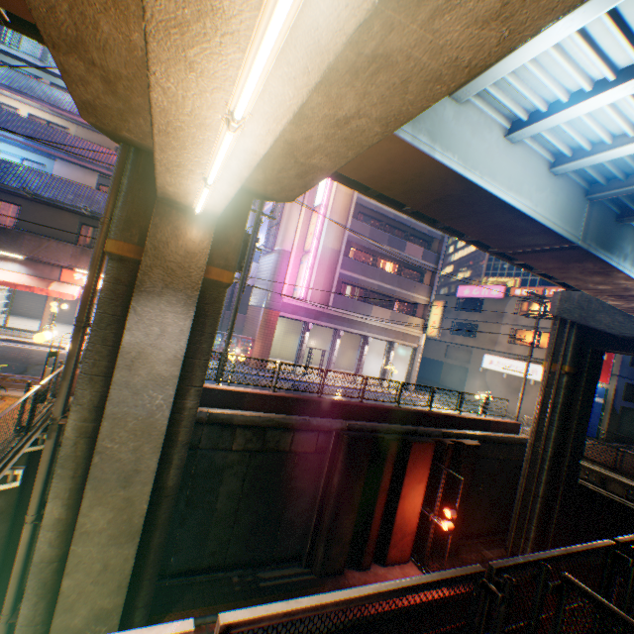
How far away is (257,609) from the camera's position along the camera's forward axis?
196cm

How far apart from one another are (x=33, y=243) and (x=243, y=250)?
12.4 metres

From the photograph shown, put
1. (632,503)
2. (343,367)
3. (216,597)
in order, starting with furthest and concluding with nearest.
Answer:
(343,367) > (632,503) > (216,597)

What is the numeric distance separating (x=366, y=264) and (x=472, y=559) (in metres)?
20.3

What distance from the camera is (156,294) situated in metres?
8.18

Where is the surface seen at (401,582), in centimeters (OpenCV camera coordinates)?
(65, 206, 245)

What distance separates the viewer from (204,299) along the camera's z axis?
29.7ft

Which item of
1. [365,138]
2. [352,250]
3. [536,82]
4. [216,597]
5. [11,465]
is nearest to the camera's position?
[365,138]

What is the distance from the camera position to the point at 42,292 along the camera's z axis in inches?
679

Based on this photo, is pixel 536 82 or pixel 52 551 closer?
pixel 536 82

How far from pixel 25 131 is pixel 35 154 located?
118cm

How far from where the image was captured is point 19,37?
20359mm

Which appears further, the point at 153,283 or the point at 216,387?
the point at 216,387

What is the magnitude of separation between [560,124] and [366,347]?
72.6ft

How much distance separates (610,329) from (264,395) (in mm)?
17324

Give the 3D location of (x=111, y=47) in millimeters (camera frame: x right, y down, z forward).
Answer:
(-2601, -3416, 4012)

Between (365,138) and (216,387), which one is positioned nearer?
(365,138)

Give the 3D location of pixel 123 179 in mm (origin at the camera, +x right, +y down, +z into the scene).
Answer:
(-4969, -3520, 8133)

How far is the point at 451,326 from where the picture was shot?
39.6 m

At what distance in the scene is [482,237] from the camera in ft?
31.1

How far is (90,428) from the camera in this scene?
8.12 meters

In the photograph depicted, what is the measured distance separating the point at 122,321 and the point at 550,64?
10.5 m

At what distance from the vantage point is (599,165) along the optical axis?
7664mm
